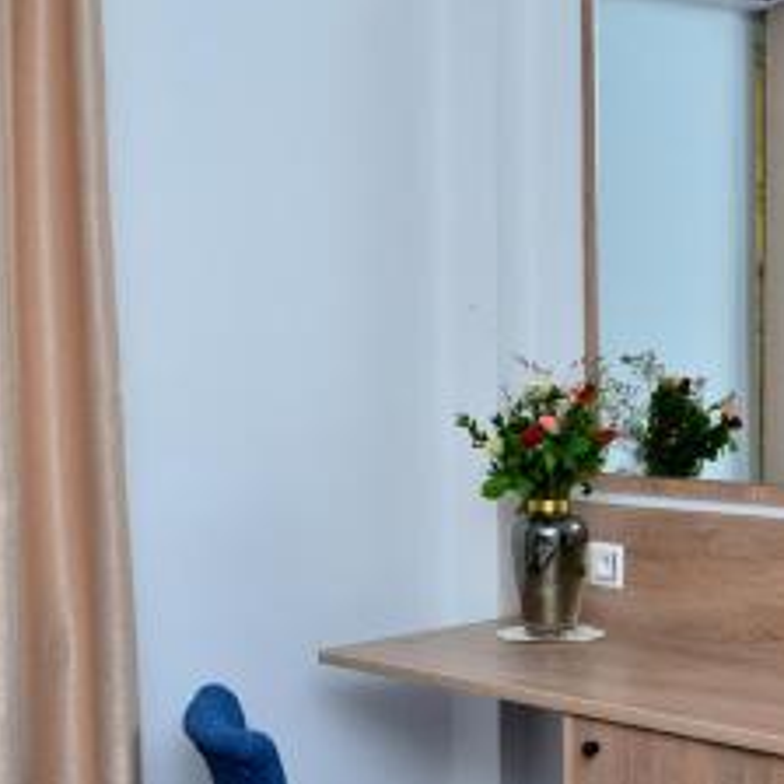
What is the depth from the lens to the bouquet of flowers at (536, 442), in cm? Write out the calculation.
Opposite edges: (455, 425), (615, 425)
Real size across the view ~ 26.9 cm
Apparent size = 615 - 455 = 160 px
Focal length ~ 1750 px
Depth = focal length * real size / apparent size = 1750 * 26.9 / 160 = 294.2 cm
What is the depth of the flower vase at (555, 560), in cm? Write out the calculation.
Opposite edges: (550, 499), (550, 637)
Real size across the view ~ 23.4 cm
Apparent size = 637 - 499 = 138 px
Depth = focal length * real size / apparent size = 1750 * 23.4 / 138 = 296.7 cm
